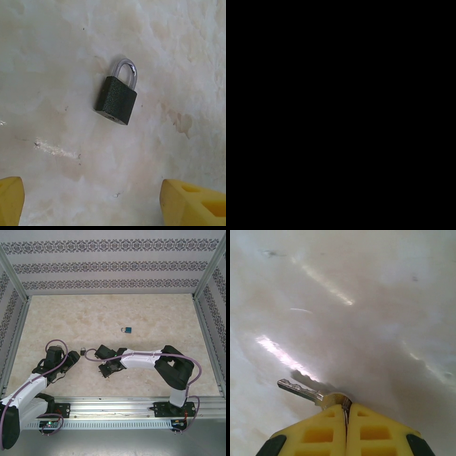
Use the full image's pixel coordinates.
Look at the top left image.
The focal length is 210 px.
> Can you estimate how long the black padlock at 117,99 is?
2.0 in
